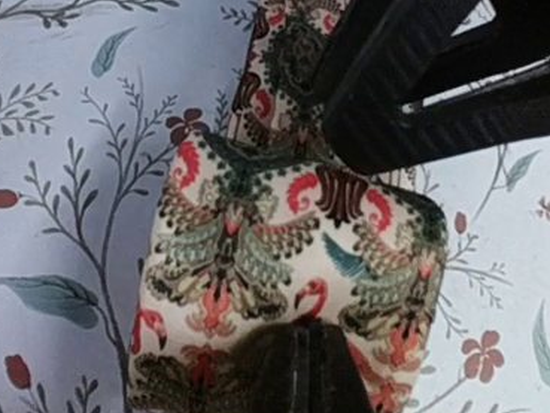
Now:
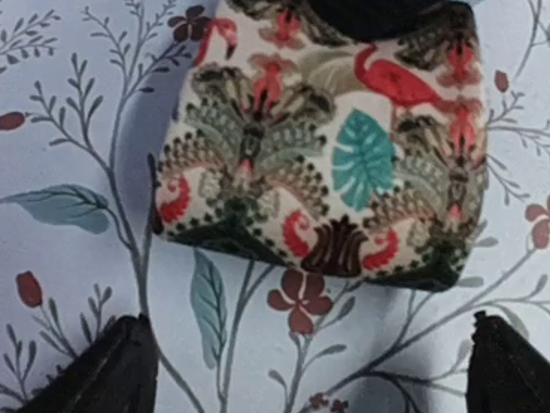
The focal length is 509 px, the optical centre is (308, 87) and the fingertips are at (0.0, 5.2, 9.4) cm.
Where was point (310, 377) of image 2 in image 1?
out of view
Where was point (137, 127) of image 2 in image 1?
[130, 229]
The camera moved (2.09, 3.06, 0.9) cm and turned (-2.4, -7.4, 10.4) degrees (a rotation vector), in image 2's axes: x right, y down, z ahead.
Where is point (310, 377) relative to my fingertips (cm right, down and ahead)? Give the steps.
Match in image 1: out of view, so can't triangulate
Depth: about 10.2 cm
Right of the camera: about 0.0 cm
Down from the camera: about 6.6 cm
From the fingertips = (right, down, depth) - fingertips = (0.0, 6.6, 10.2) - (0.0, 5.2, 9.4) = (0.0, 1.4, 0.8) cm
Would the fingertips close on that exact spot? maybe
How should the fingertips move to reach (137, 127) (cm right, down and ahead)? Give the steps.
Match in image 1: (130, 229)
Lens distortion: too large to triangulate
Depth: about 13.2 cm
Right of the camera: about -4.6 cm
Down from the camera: about 1.1 cm
From the fingertips = (right, down, depth) - fingertips = (-4.6, 1.1, 13.2) - (0.0, 5.2, 9.4) = (-4.6, -4.1, 3.8) cm
Would the fingertips close on that exact spot? no
